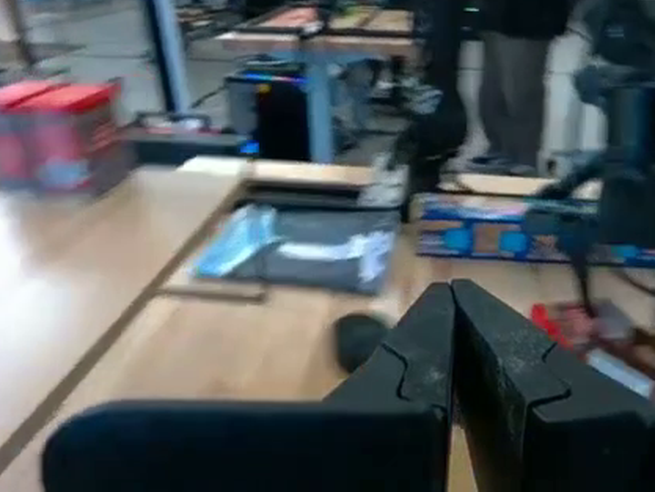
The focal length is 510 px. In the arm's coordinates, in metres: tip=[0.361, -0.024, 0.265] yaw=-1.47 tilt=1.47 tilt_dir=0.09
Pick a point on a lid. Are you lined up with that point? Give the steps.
Lid: at (0, 98)
Spot straight below the gripper: below the image
Gap right in the image ≈ -0.319 m
Gap up in the image ≈ 0.301 m
Image right, in the arm's axes = (cos(yaw), sin(yaw)) = (cos(-1.47), sin(-1.47)) = (0.101, -0.995)
Image up, in the arm's axes = (-sin(yaw), cos(yaw)) = (0.995, 0.101)
Move = gap right × image right + gap up × image up = -0.319 × (0.101, -0.995) + 0.301 × (0.995, 0.101) = (0.267, 0.348) m
Target = tip + move = (0.361, -0.024) + (0.267, 0.348) = (0.628, 0.324) m
Distance to move = √(0.267² + 0.348²) = 0.439 m
Lined up (within 0.02 m)? 0.439 ≥ 0.02, so no
